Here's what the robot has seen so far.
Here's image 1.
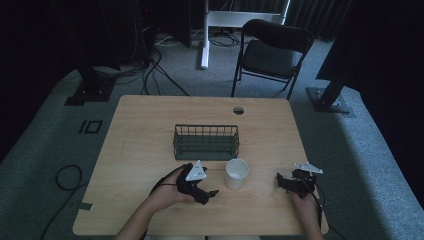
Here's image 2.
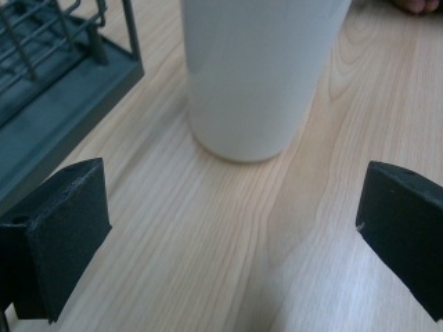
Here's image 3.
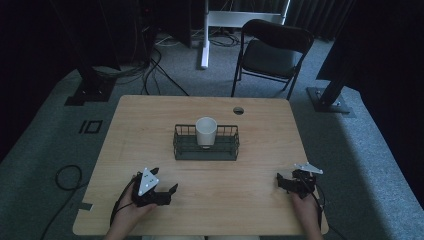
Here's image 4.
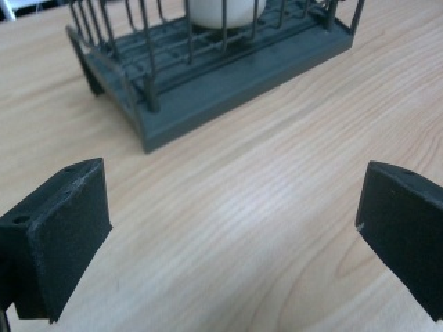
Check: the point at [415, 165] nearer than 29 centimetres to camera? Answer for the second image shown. yep
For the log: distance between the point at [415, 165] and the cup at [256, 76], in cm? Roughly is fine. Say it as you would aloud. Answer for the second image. twelve centimetres
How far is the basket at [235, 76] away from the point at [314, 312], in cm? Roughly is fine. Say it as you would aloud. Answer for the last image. seventeen centimetres
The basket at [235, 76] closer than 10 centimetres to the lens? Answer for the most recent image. nope
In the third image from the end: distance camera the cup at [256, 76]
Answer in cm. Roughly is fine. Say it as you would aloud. thirteen centimetres
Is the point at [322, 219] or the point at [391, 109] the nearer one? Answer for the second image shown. the point at [322, 219]
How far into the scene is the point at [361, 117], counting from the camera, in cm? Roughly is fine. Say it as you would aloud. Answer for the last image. twenty-three centimetres
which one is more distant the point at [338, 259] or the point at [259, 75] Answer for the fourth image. the point at [259, 75]
